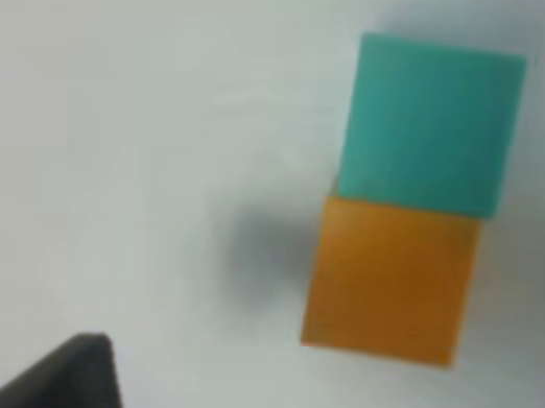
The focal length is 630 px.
[INFO] sideways move to the orange block at (393, 269): 0.012 m right.
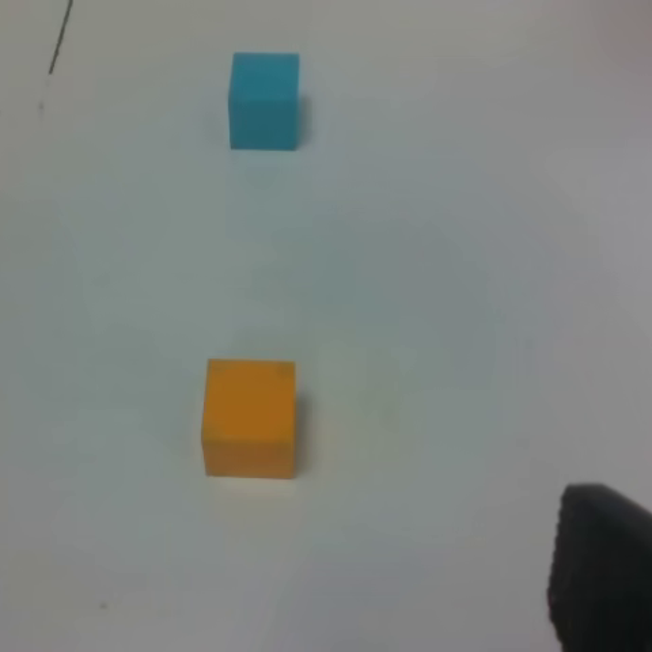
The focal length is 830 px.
[INFO] sideways move to the orange block at (247, 427): 0.012 m right.
